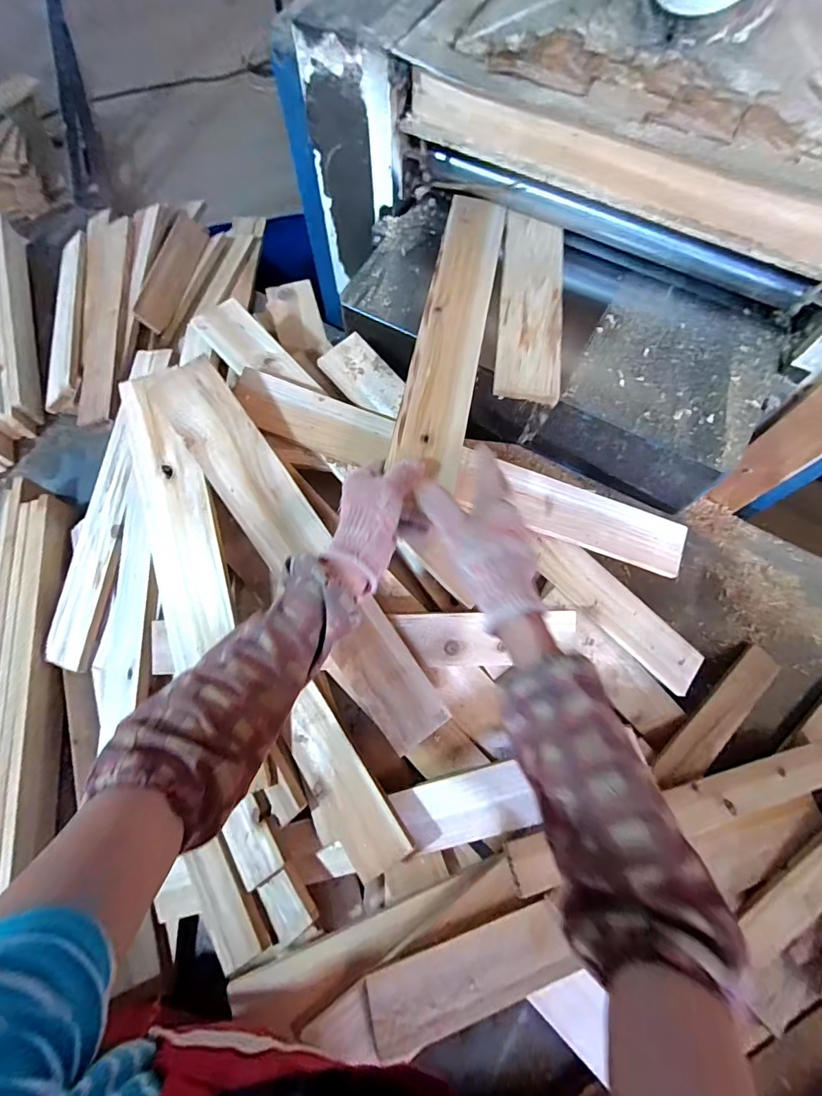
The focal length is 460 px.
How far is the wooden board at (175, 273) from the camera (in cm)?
88.1
